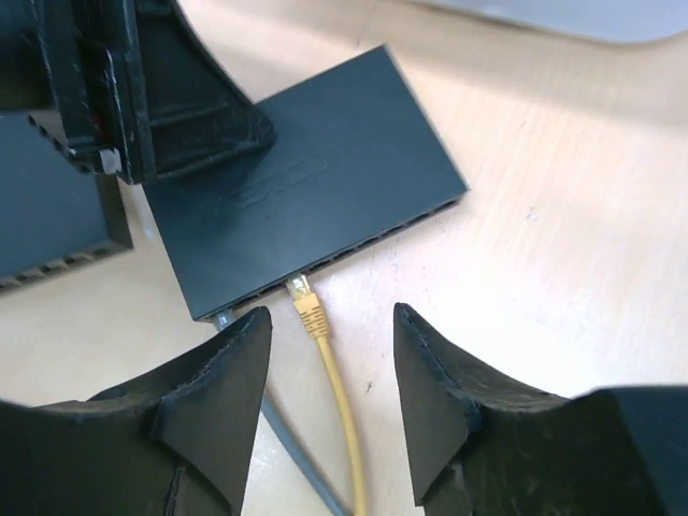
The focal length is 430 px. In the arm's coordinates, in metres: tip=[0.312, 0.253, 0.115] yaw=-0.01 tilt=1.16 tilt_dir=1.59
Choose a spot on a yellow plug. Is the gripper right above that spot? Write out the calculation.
Yellow plug: at (309, 310)
Where the gripper would land: (348, 340)
Error right in the image ≈ -0.020 m
Error up in the image ≈ 0.015 m
Image right, in the arm's axes = (cos(yaw), sin(yaw)) = (cos(-0.01), sin(-0.01)) = (1.000, -0.010)
Image up, in the arm's axes = (-sin(yaw), cos(yaw)) = (0.010, 1.000)
Move = error right · image right + error up · image up = -0.020 · (1.000, -0.010) + 0.015 · (0.010, 1.000) = (-0.020, 0.015) m
Target = tip + move = (0.312, 0.253) + (-0.020, 0.015) = (0.292, 0.268) m
Distance to move = √((-0.020)² + 0.015²) = 0.025 m
Lined up (within 0.02 m)? 0.025 ≥ 0.02, so no
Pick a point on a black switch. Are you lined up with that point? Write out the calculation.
Black switch: at (324, 173)
Where the gripper would land: (348, 340)
Error right in the image ≈ -0.010 m
Error up in the image ≈ 0.083 m
Image right, in the arm's axes = (cos(yaw), sin(yaw)) = (cos(-0.01), sin(-0.01)) = (1.000, -0.010)
Image up, in the arm's axes = (-sin(yaw), cos(yaw)) = (0.010, 1.000)
Move = error right · image right + error up · image up = -0.010 · (1.000, -0.010) + 0.083 · (0.010, 1.000) = (-0.009, 0.083) m
Target = tip + move = (0.312, 0.253) + (-0.009, 0.083) = (0.303, 0.336) m
Distance to move = √((-0.009)² + 0.083²) = 0.083 m
Lined up (within 0.02 m)? 0.083 ≥ 0.02, so no
